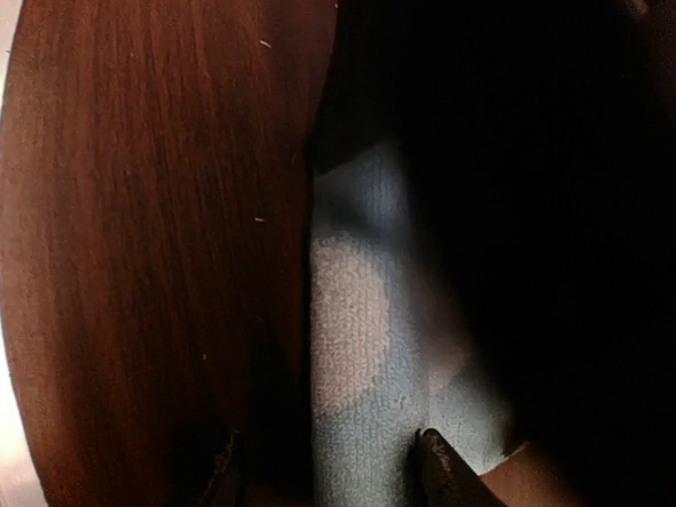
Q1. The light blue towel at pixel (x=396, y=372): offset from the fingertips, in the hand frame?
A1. 1.6 centimetres right, 1.9 centimetres up and 0.9 centimetres forward

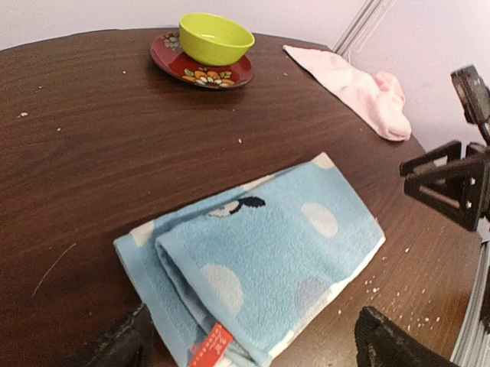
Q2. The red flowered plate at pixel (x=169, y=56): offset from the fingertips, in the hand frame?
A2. 12.0 centimetres left, 12.8 centimetres up and 30.4 centimetres forward

